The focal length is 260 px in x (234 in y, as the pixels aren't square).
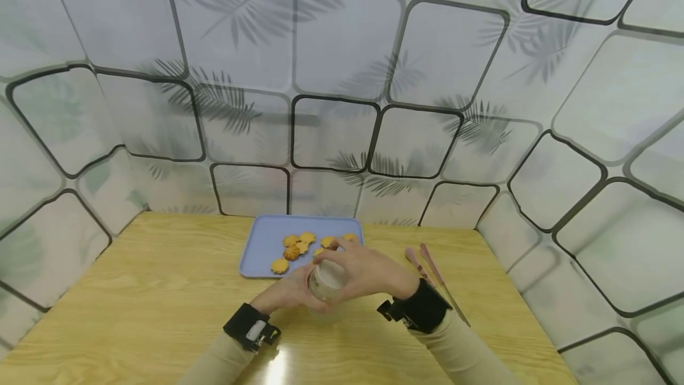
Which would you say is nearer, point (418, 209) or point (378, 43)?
point (378, 43)

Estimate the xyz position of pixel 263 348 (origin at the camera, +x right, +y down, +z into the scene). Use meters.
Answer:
(-0.136, 0.305, 0.451)

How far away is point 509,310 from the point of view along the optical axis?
1.926 feet

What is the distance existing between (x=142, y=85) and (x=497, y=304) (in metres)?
0.914

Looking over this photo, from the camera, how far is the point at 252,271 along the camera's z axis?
58.4cm

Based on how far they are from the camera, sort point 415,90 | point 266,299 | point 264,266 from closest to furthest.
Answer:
point 266,299 → point 415,90 → point 264,266

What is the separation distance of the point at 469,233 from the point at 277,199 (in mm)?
583

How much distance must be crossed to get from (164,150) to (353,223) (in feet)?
1.662

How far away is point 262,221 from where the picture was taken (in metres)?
0.697

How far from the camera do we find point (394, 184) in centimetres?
69.3

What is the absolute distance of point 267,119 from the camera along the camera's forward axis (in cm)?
56.0

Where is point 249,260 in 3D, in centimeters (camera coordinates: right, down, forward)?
(-21.7, 17.9, 60.6)

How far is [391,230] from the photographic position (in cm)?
75.4

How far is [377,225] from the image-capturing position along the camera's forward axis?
761mm

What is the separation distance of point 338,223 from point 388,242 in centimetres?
15.2

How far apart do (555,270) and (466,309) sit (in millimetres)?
209

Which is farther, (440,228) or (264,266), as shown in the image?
(440,228)

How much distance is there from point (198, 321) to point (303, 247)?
265 mm

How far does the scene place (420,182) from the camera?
2.283 feet

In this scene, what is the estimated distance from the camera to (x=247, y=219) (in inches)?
28.68

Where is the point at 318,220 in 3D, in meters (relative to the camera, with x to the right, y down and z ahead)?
(-0.065, 0.089, 0.733)

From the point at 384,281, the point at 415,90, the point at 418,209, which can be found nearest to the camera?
the point at 384,281

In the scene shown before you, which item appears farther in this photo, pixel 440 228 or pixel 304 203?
pixel 440 228
